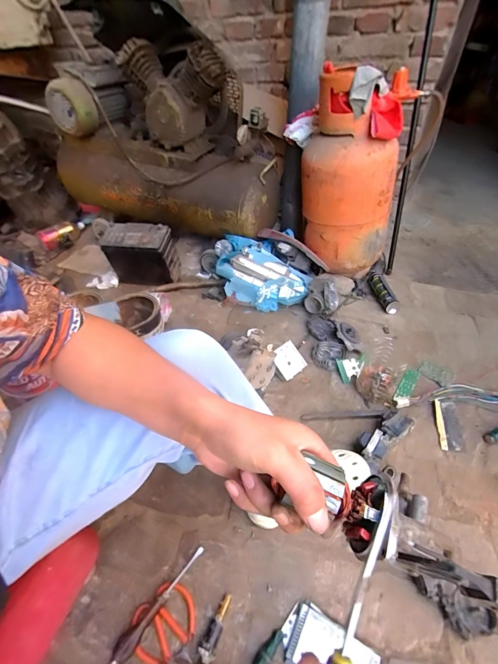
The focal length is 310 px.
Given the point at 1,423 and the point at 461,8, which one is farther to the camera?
the point at 461,8

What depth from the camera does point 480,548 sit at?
0.604m

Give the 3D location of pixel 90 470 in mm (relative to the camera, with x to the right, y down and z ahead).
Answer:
(-173, 152, 339)

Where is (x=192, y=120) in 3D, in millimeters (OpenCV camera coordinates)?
(-198, -744, 1131)

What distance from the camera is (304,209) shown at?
116.6 cm

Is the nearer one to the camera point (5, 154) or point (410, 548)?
point (410, 548)

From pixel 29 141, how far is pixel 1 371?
191.1 centimetres

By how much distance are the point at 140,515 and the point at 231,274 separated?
0.755m

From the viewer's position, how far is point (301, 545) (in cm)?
61.5

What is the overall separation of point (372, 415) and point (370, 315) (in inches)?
16.20

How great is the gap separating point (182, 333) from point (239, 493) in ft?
0.714

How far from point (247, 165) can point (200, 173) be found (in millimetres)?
174

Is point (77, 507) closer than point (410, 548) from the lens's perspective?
No

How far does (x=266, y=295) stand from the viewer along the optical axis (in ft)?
3.592

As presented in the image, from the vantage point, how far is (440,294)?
3.827ft

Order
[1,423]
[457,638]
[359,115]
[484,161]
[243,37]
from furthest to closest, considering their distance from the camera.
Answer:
[484,161] → [243,37] → [359,115] → [457,638] → [1,423]

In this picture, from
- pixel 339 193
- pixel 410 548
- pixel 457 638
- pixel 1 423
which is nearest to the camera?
pixel 410 548

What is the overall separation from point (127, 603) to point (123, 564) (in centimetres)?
6.3

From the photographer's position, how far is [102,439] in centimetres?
33.6

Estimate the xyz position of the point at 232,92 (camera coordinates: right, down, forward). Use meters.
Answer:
(-0.062, -0.892, 1.202)

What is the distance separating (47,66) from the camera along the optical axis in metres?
1.483

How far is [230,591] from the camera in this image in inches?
22.39

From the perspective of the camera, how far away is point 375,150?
3.060 feet
